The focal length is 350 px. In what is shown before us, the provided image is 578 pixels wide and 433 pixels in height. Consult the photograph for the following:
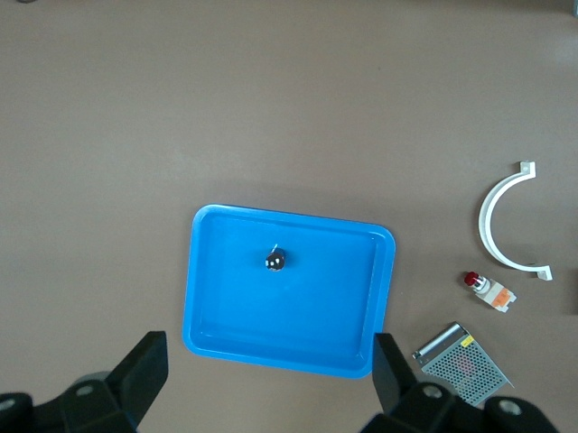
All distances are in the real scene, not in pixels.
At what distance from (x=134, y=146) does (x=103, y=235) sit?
16.6 centimetres

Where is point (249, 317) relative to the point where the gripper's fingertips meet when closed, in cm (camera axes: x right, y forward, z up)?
(-6.3, 44.8, -10.7)

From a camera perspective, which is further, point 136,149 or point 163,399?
point 163,399

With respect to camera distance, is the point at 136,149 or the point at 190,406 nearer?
the point at 136,149

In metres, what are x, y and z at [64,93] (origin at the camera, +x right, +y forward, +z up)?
(-0.385, 0.588, 0.216)

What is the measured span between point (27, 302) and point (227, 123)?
0.485m

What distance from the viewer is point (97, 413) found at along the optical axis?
9.1 cm

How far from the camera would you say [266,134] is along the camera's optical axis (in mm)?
583

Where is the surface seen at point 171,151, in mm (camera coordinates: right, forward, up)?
(-204, 591, 117)

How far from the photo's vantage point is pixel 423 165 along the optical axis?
0.579 metres

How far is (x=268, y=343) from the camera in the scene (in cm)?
61.3

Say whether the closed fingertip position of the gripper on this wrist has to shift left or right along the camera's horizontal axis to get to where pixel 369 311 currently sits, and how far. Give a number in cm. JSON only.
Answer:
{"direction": "right", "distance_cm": 14.2}

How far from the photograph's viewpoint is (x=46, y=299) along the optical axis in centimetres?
62.4

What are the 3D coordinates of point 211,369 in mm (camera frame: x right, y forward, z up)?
(-144, 625, -268)

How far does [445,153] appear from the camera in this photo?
22.65 inches

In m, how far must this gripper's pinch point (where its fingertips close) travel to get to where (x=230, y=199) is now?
0.452

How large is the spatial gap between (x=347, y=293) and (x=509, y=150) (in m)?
0.359

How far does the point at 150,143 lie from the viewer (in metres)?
0.591

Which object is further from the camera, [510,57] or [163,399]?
[163,399]

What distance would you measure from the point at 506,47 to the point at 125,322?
793 mm

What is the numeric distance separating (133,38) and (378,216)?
1.657 feet

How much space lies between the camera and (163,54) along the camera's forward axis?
22.69 inches

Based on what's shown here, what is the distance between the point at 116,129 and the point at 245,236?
285mm

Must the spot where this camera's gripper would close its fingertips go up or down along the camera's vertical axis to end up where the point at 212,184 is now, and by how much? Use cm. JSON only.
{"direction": "up", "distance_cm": 12.3}

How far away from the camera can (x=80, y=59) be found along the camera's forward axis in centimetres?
58.2
